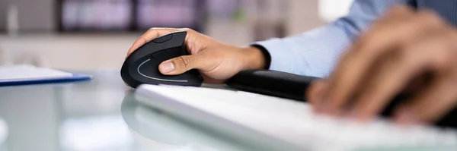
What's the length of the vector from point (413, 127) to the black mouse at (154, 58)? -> About 19.3 inches.
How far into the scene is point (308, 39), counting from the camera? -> About 53.1 inches.
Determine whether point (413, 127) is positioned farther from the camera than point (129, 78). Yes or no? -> No.
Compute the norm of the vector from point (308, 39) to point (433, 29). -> About 24.7 inches.
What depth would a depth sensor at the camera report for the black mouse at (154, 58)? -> About 45.5 inches.
